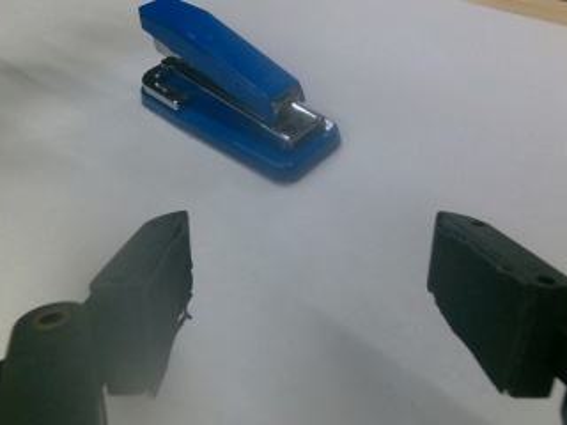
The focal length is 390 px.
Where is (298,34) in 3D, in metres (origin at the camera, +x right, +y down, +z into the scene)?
(0.012, -0.140, 0.302)

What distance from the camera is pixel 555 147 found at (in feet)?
0.663

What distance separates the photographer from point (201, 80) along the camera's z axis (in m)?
0.220

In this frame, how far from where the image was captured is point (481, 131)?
213 millimetres

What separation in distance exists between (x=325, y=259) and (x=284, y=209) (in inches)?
1.33

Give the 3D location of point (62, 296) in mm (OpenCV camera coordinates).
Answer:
(-93, 36, 161)

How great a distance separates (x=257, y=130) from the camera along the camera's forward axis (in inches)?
7.85

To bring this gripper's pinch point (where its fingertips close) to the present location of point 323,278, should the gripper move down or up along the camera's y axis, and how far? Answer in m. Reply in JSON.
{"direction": "down", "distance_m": 0.021}

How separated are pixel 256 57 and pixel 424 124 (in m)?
0.101

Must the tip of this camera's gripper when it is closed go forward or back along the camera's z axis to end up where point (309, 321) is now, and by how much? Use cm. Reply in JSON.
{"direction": "forward", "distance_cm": 3.5}

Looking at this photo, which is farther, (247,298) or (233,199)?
(233,199)

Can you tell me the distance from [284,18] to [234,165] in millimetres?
182

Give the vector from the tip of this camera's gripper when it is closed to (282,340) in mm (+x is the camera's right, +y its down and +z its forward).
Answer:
(-7, 41, 31)

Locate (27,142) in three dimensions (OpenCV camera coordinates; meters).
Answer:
(-0.158, -0.043, 0.233)

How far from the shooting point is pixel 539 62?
0.834 feet

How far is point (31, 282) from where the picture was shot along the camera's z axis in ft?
0.547

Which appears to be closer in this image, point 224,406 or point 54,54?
point 224,406

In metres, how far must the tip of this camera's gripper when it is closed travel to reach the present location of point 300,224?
0.067

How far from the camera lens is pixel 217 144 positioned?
21.2cm

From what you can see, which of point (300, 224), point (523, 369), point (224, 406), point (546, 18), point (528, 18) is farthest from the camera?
point (546, 18)

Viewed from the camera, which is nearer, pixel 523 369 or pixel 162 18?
pixel 523 369

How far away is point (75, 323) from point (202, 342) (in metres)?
0.088

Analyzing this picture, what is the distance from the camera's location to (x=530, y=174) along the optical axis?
0.191 m

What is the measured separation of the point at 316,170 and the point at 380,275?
68mm

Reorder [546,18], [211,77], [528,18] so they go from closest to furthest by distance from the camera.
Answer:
[211,77], [528,18], [546,18]

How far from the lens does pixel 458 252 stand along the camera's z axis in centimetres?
8.2

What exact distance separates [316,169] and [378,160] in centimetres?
3.3
